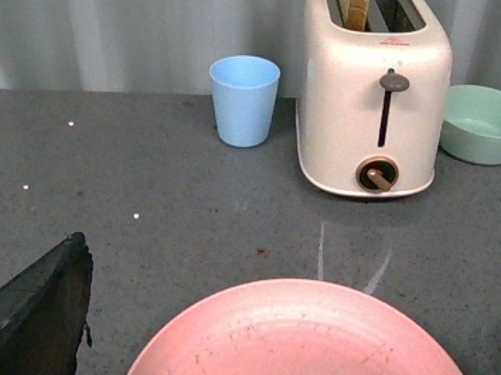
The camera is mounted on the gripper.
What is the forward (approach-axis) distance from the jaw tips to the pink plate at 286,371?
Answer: about 0.18 meters
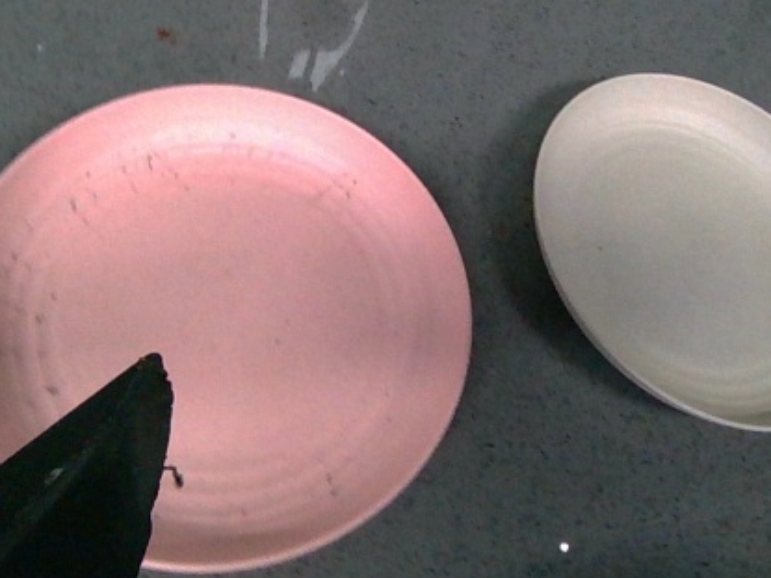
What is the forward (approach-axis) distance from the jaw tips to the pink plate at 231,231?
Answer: about 0.24 meters
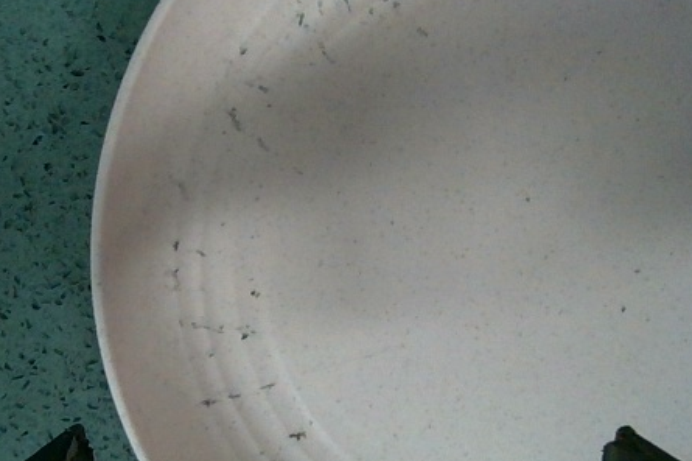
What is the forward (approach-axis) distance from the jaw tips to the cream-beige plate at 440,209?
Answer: about 0.08 meters
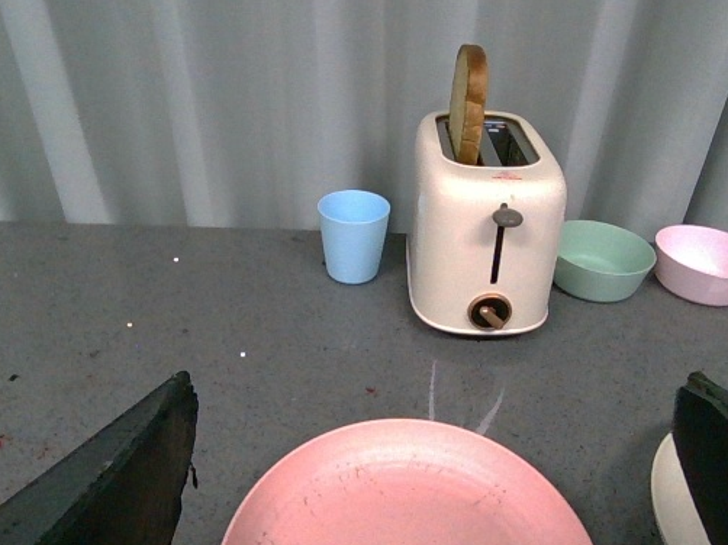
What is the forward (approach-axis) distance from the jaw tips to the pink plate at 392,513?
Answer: about 0.18 meters
